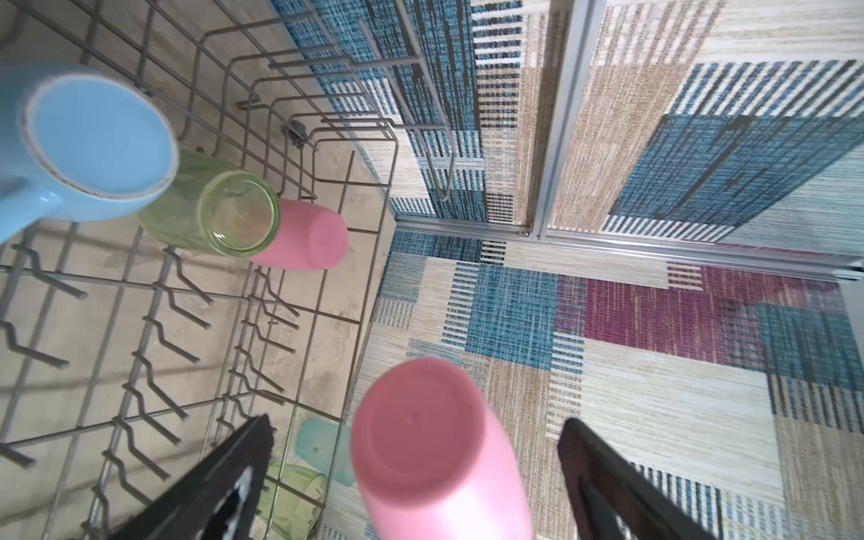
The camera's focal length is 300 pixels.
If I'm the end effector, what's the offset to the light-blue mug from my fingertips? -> Left: 0.154 m, up: 0.069 m, forward: 0.093 m.
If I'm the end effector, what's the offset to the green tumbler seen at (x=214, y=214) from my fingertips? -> Left: 0.143 m, up: 0.017 m, forward: 0.151 m.
